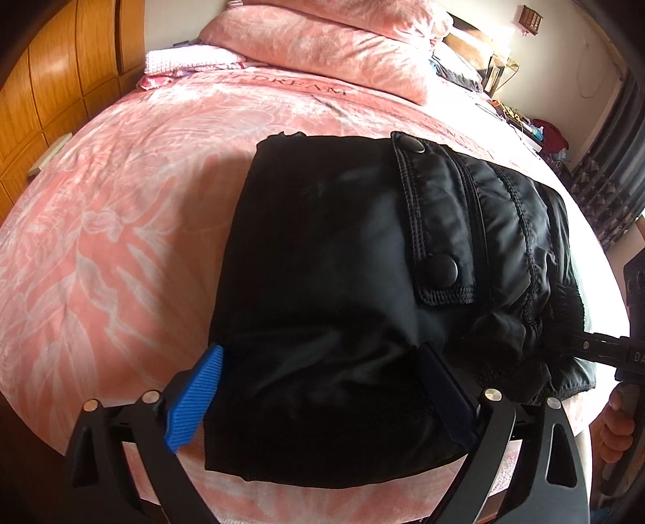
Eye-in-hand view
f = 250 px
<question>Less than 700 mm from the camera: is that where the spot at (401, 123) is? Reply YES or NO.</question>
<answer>YES.</answer>
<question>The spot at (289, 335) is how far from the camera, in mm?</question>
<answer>105 mm.</answer>
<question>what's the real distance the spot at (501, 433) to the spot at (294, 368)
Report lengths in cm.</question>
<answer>8.2 cm.</answer>
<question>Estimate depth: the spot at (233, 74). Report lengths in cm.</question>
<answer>39.7 cm.</answer>
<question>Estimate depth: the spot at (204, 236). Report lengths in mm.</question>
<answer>173 mm.</answer>
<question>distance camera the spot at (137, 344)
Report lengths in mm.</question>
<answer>123 mm.</answer>
